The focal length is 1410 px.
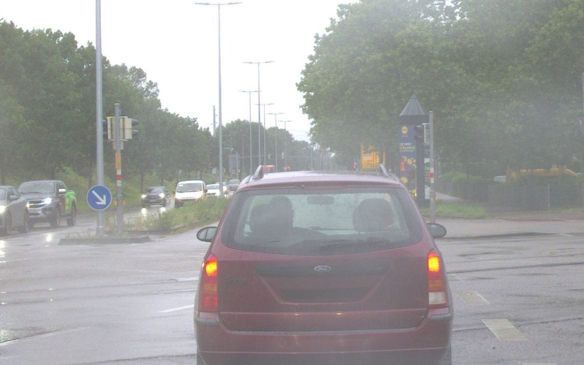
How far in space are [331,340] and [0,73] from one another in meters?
65.3

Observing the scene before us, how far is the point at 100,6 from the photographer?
3301cm

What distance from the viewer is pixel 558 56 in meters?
67.2

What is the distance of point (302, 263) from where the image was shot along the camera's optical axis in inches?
323

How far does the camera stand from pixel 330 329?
26.8ft

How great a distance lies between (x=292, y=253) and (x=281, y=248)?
9 centimetres

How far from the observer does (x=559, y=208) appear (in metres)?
69.5

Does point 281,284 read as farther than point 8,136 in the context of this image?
No

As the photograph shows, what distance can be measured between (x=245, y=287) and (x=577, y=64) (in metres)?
61.4

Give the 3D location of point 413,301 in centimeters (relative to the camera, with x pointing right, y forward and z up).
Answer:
(71, 818, -68)

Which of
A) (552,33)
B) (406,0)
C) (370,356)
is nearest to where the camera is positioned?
(370,356)

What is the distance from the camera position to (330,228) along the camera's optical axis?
323 inches

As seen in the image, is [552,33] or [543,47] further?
[543,47]

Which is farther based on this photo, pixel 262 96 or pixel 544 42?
pixel 544 42

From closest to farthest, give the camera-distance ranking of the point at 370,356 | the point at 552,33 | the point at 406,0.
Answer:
1. the point at 370,356
2. the point at 552,33
3. the point at 406,0

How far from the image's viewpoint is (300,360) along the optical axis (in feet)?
26.6

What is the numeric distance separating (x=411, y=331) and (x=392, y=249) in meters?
0.48

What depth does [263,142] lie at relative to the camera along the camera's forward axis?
8.28m

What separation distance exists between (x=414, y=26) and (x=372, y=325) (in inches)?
2518

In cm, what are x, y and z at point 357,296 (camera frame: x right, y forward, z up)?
(38, 818, -66)

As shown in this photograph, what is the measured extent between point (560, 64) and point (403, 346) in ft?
197

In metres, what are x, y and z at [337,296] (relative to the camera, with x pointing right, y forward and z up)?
(0.26, 8.21, -0.66)

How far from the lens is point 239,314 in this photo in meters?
8.19
